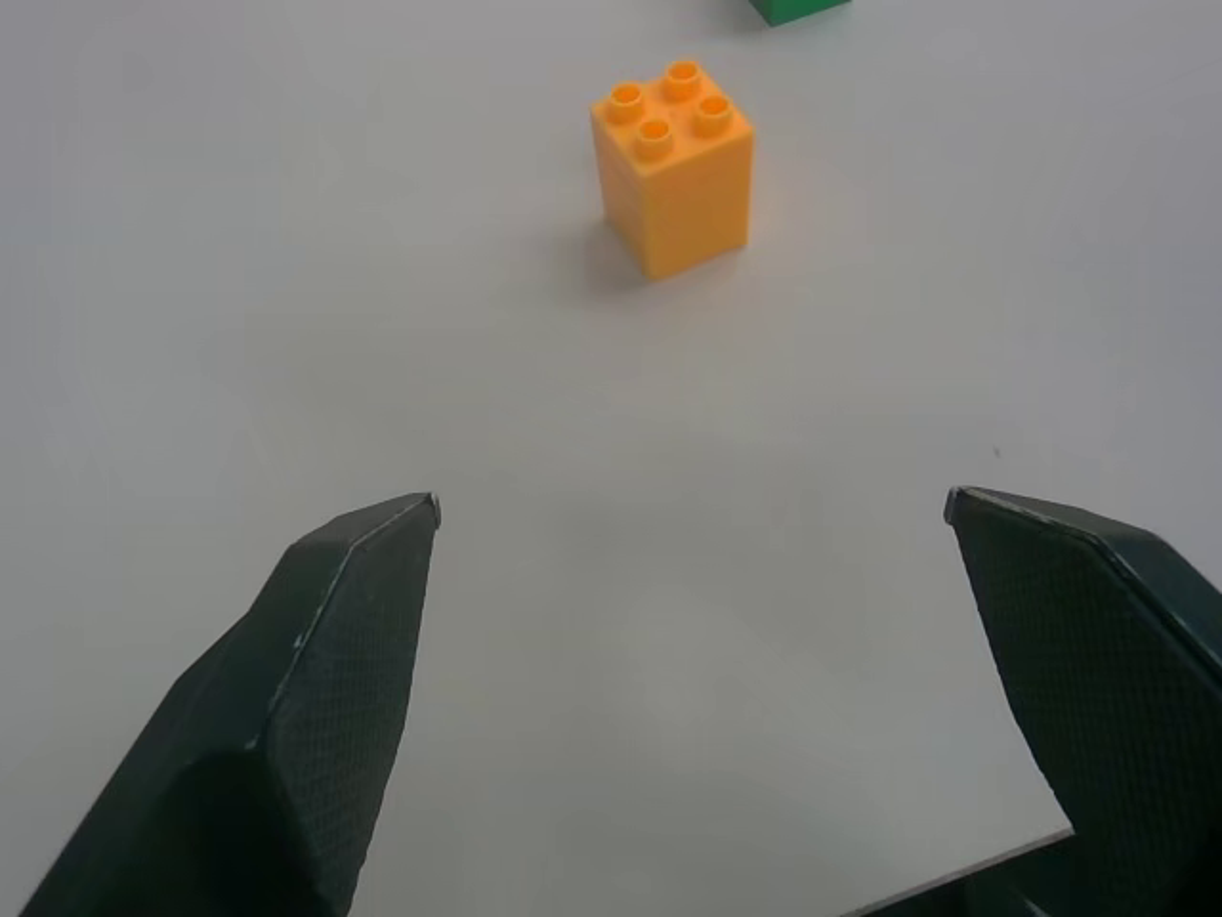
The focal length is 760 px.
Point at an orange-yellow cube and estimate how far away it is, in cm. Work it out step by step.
Pixel: (674, 165)
Endpoints: (644, 82), (713, 256)
Apparent span = √((713 - 644)² + (256 - 82)²) = 187 px
Real span ≈ 4.8 cm
Distance = focal length × real span / apparent span = 760 × 4.8 / 187 = 19.5 cm
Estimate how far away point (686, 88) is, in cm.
18.8
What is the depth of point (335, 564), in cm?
7.0
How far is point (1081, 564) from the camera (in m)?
0.072
